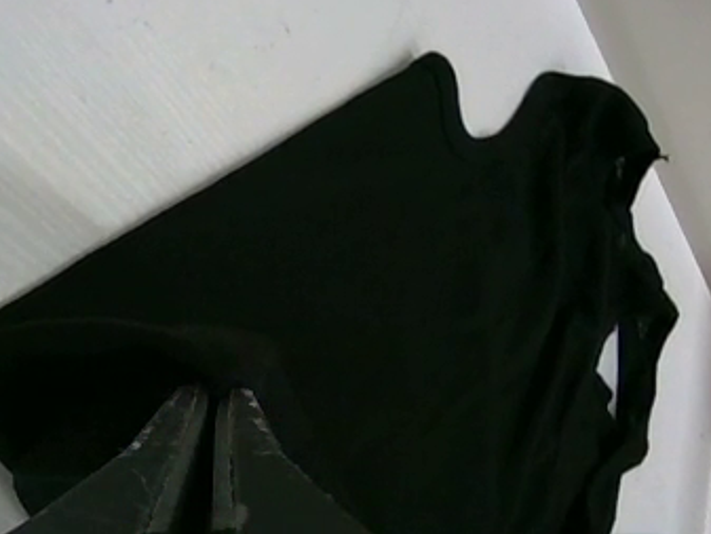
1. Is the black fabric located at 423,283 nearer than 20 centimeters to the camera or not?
No
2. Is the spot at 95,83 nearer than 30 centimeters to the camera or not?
Yes
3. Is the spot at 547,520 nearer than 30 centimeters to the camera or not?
No
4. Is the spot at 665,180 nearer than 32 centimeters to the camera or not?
No
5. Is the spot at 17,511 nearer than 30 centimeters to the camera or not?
Yes
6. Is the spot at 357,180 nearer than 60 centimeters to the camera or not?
Yes
